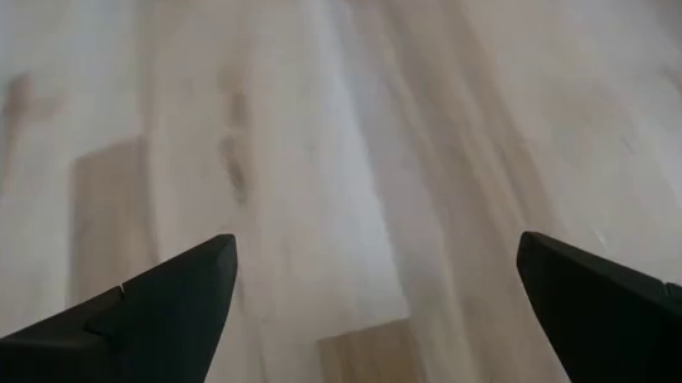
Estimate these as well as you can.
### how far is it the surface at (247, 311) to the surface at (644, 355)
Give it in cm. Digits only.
11.5

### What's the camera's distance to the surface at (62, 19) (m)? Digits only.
0.221

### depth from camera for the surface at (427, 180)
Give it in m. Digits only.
0.144

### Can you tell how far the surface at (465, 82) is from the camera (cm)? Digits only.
15.2

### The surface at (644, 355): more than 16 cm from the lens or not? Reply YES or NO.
NO.

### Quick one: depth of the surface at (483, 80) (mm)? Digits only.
150

